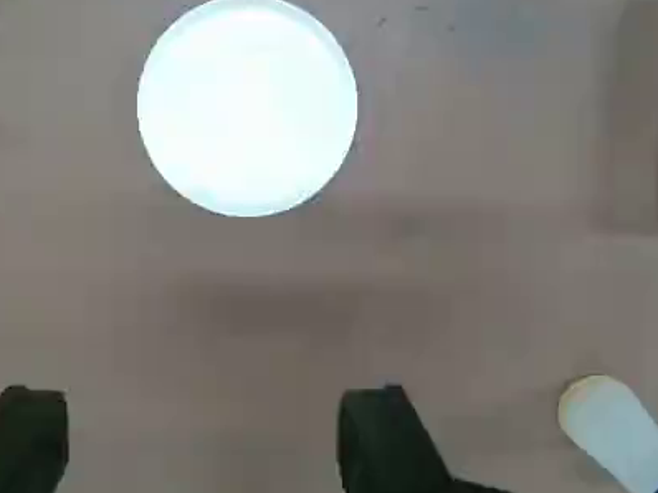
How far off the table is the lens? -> approx. 0.562 m
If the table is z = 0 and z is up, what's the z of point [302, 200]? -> approx. 0.025 m
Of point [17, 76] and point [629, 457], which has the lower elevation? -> point [17, 76]
